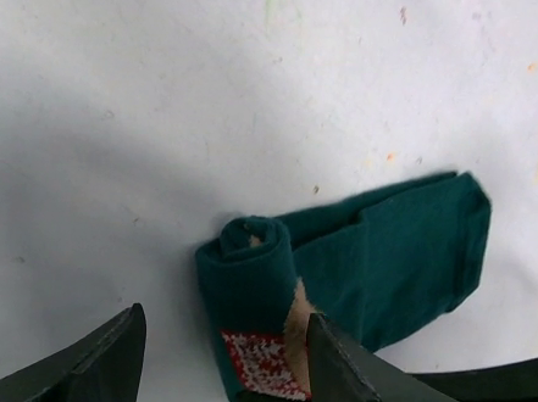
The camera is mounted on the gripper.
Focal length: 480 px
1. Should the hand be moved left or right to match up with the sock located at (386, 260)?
right
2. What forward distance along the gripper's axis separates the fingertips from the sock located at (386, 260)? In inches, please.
3
